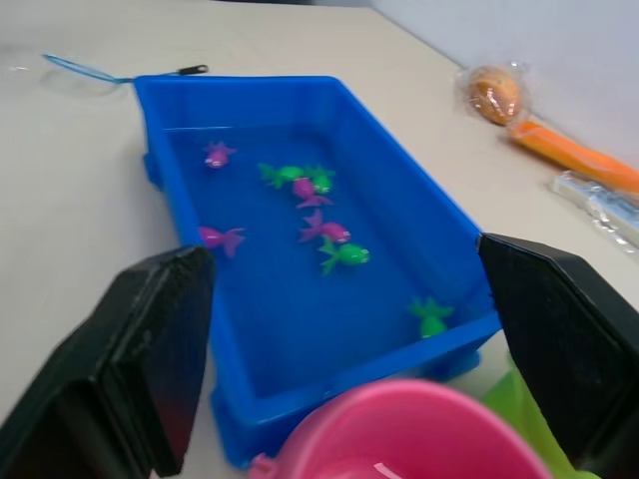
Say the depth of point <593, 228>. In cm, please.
44.2
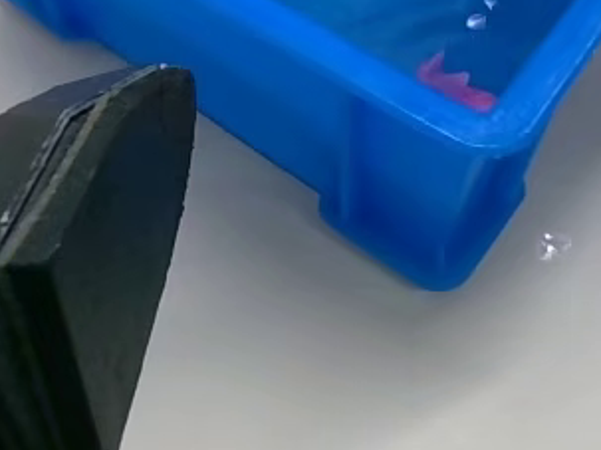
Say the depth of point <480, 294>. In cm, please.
21.5
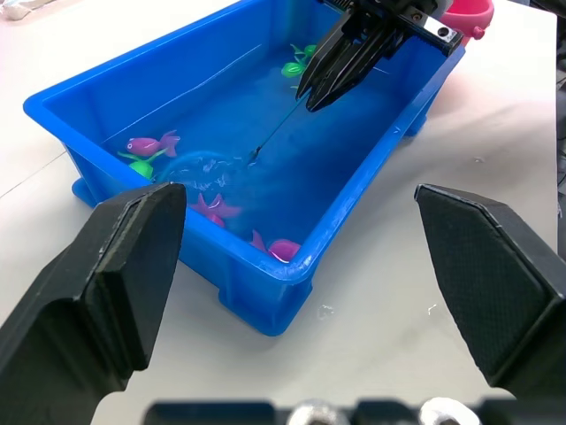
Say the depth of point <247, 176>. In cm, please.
25.9
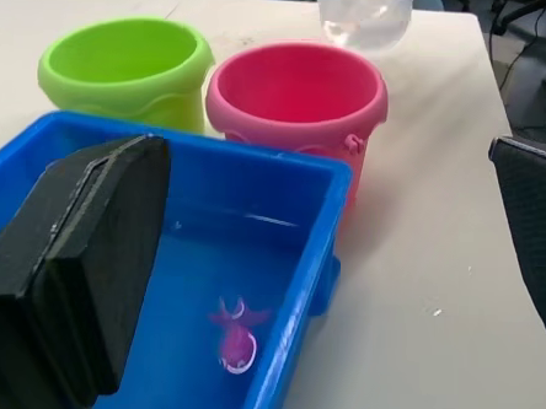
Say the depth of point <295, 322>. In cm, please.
18.6
